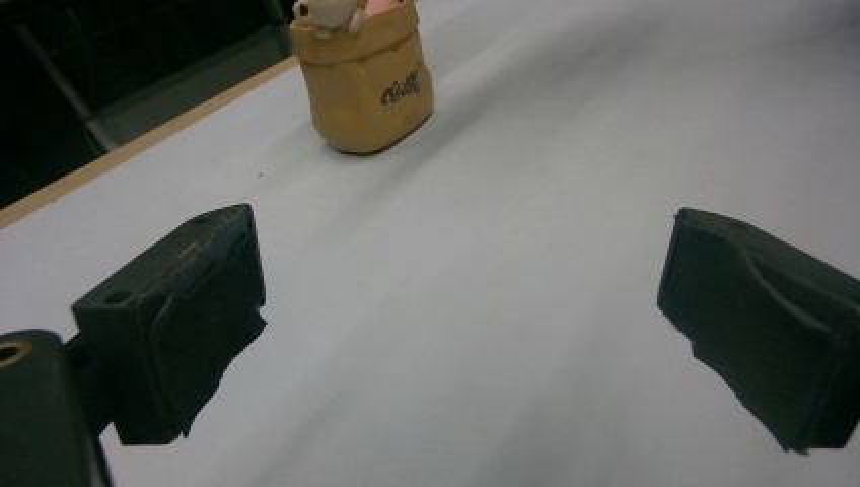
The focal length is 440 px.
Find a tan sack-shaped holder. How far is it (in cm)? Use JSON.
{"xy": [368, 86], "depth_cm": 25.7}
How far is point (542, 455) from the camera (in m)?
0.13
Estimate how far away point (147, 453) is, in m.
0.16
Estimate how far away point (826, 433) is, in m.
0.06
